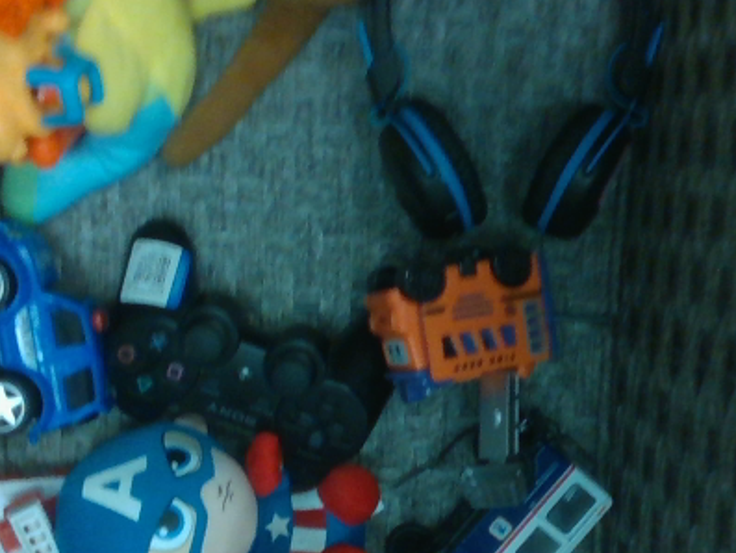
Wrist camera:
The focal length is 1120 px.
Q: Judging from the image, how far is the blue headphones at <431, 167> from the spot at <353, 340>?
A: 106 millimetres
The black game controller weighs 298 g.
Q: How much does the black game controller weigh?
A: The black game controller weighs 298 g.
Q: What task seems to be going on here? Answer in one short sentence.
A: The camera seems to be looking over a cluttered set of items, perhaps to pick one up, but no action is clearly visible.
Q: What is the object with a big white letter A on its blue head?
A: A Captain America toy figure
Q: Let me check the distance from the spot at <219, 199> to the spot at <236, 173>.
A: 17 millimetres
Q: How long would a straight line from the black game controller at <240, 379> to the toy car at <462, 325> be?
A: 123 millimetres
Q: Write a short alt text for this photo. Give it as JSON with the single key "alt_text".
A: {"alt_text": "Assorted toys and gadgets lying on a grey woven surface"}
